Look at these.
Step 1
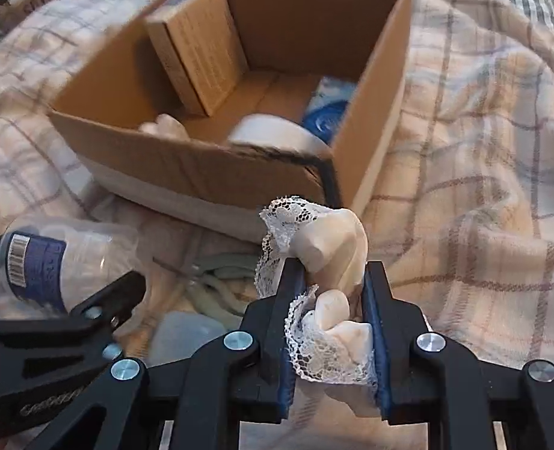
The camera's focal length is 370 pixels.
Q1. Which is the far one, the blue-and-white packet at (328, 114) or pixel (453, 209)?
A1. blue-and-white packet at (328, 114)

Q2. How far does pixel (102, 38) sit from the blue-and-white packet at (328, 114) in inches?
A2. 12.0

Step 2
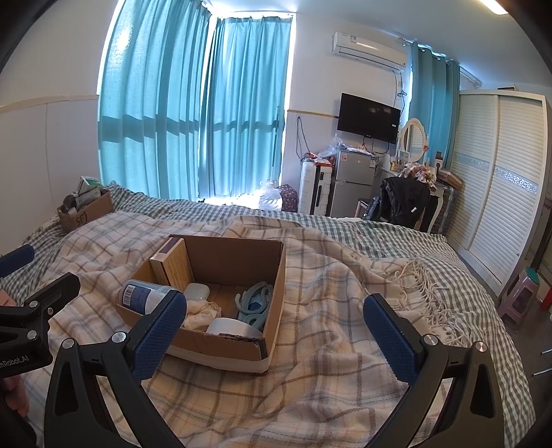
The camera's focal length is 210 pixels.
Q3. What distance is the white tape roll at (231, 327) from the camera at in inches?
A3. 9.0

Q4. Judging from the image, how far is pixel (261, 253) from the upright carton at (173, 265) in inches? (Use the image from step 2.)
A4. 6.1

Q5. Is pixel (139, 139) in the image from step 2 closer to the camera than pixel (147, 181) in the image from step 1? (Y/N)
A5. N

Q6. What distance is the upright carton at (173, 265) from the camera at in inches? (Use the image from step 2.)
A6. 12.8

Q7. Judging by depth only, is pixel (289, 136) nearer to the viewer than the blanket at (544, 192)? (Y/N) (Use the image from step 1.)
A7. Y

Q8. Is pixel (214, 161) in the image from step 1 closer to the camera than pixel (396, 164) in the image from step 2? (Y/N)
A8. Y

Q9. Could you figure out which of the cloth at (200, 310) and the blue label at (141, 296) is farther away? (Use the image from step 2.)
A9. cloth

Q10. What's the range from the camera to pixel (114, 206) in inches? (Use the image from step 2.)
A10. 26.2

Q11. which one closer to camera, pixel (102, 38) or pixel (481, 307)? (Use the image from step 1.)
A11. pixel (481, 307)

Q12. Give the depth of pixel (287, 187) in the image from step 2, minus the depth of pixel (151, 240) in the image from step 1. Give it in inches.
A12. 75.6

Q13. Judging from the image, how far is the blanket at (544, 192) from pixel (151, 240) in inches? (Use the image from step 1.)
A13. 11.9

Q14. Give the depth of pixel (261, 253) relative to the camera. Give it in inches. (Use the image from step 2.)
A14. 14.1

